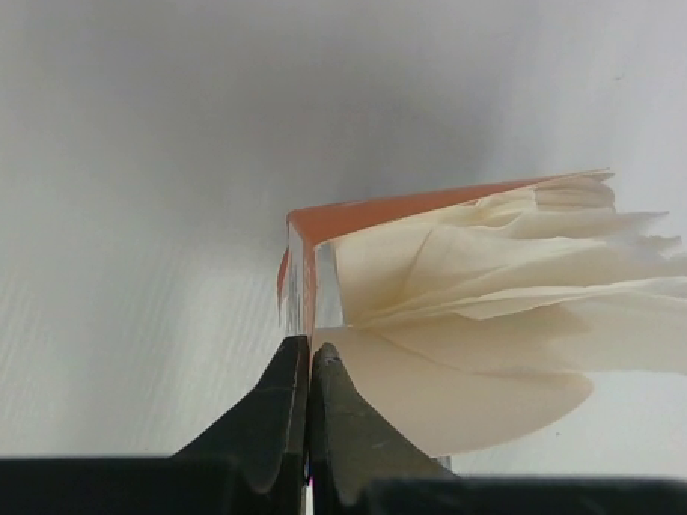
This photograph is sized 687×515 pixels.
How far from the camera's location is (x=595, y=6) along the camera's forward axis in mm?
330

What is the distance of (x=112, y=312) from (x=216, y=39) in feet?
0.45

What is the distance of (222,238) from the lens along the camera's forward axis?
0.29 metres

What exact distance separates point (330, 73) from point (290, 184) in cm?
5.7

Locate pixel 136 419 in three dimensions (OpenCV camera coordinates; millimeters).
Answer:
(-106, 82, 290)

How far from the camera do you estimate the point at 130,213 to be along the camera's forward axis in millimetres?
271

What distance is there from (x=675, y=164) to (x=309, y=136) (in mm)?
229

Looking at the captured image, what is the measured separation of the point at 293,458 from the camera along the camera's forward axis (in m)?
0.08

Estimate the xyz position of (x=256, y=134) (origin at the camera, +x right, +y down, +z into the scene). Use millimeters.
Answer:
(-42, -59, 284)

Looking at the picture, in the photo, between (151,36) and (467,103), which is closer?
(151,36)

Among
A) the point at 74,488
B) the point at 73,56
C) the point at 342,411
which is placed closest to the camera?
the point at 74,488

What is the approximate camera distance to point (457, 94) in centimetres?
31.3

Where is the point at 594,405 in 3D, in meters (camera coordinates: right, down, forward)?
(0.161, 0.096, 0.385)

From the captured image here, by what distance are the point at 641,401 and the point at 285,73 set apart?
312 millimetres

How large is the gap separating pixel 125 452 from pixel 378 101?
0.22 meters

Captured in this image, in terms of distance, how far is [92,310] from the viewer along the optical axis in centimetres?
27.3

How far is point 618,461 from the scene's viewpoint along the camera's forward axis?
1.318 ft

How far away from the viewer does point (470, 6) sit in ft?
1.00

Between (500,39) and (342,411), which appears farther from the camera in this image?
(500,39)

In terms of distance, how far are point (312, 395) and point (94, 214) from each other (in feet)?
0.65

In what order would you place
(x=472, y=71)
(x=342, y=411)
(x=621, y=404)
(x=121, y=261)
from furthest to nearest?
(x=621, y=404) → (x=472, y=71) → (x=121, y=261) → (x=342, y=411)

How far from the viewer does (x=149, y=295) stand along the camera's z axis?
281 millimetres

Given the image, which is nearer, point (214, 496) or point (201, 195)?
point (214, 496)
